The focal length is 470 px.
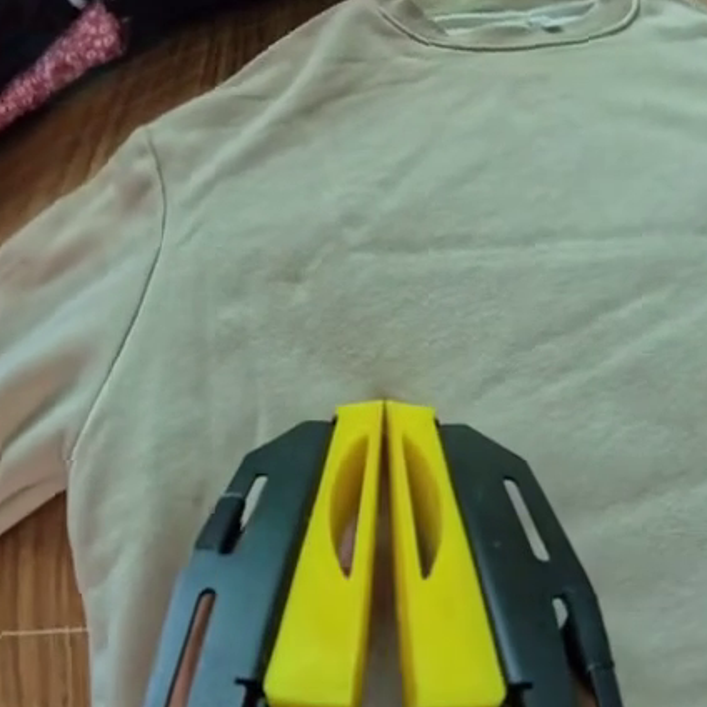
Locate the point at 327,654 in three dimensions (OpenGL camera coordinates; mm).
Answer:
(-4, -45, -62)

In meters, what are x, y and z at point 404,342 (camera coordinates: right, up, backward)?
(0.021, 0.005, -0.197)

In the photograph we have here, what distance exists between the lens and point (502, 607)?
6.8cm

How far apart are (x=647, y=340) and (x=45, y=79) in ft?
2.28

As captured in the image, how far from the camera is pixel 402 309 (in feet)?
0.68

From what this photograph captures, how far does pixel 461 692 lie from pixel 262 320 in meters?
0.19

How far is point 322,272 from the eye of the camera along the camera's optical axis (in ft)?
0.76

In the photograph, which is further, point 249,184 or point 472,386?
point 249,184

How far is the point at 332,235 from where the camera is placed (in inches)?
9.57

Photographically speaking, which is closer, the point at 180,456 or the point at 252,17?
the point at 180,456

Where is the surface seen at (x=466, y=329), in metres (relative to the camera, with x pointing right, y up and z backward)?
(0.046, 0.011, -0.192)

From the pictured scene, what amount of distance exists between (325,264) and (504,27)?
271 mm

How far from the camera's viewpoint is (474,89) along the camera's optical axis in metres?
0.29

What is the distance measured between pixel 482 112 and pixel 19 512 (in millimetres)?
359

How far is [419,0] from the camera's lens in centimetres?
39.2

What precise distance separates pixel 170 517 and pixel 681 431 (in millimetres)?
202

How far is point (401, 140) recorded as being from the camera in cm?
27.4

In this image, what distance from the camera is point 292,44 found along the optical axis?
0.34m

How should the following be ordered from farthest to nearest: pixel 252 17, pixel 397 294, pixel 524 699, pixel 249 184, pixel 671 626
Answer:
pixel 252 17
pixel 249 184
pixel 397 294
pixel 671 626
pixel 524 699

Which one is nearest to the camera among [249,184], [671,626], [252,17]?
[671,626]

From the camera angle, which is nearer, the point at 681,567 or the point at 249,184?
the point at 681,567

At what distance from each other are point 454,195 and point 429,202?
0.01 meters

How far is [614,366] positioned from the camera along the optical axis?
167mm
